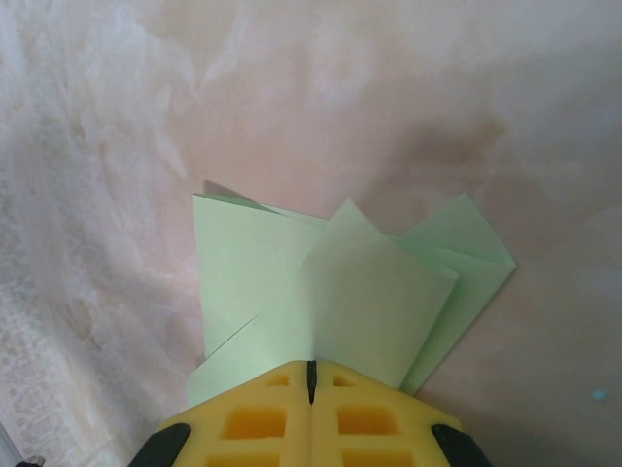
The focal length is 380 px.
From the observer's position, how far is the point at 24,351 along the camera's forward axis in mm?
331

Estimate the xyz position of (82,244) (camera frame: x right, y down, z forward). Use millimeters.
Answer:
(-109, 3, 181)

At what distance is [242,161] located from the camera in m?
0.10

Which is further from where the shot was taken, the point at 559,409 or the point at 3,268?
the point at 3,268

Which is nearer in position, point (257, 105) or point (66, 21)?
point (257, 105)

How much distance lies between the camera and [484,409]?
6.9 cm

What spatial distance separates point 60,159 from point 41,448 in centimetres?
35.9

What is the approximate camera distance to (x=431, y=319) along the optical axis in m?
0.07

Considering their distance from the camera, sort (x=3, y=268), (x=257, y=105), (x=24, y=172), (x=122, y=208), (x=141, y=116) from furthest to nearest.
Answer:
(x=3, y=268)
(x=24, y=172)
(x=122, y=208)
(x=141, y=116)
(x=257, y=105)

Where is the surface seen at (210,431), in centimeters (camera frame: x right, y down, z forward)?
(-1.6, 3.2, 6.2)

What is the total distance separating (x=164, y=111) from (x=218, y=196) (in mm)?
32

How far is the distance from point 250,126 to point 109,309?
5.20 inches

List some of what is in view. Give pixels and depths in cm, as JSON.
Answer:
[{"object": "marbled table", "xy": [389, 98], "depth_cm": 6.7}]

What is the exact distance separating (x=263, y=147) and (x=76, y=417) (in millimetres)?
276

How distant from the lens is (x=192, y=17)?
3.76 inches

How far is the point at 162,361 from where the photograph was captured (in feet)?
0.50

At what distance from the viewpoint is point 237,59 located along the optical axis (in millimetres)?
89

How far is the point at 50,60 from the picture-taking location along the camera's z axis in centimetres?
15.8
